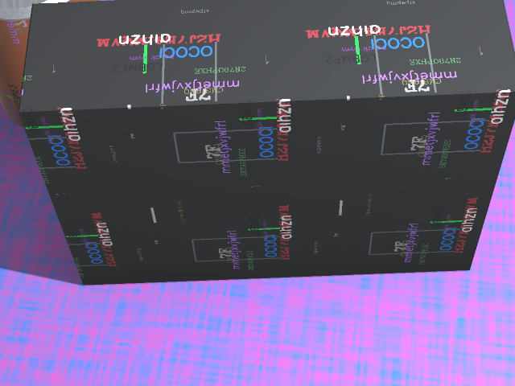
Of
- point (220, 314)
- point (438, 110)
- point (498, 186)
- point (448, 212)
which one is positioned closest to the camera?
point (438, 110)

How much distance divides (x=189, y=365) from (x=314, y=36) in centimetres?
19.3

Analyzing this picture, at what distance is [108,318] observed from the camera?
1.805ft

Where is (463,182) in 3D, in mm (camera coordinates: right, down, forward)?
(99, -5, 484)

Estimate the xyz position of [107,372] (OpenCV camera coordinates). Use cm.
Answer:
(-7.9, 9.5, 53.3)

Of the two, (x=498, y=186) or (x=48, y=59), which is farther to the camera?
(x=498, y=186)

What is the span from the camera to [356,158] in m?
0.465

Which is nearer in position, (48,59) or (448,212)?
(48,59)

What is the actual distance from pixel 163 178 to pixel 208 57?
6.6 cm

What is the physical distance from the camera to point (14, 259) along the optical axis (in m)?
0.572

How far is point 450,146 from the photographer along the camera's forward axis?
45.9cm

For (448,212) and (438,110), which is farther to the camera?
(448,212)

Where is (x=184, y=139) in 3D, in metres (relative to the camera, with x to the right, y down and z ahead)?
(-0.032, -0.024, 0.449)

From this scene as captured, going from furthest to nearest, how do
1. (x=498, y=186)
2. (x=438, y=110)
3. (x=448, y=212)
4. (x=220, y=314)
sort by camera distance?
1. (x=498, y=186)
2. (x=220, y=314)
3. (x=448, y=212)
4. (x=438, y=110)

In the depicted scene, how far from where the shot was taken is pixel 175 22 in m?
0.453

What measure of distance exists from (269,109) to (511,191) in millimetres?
212

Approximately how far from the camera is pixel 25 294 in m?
0.560

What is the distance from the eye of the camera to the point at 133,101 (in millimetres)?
429

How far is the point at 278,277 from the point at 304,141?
128 mm

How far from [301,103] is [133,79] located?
2.89 inches

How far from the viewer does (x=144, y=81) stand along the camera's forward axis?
0.435 meters

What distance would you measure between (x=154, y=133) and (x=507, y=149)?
9.86 inches

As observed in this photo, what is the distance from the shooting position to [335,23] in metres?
0.450
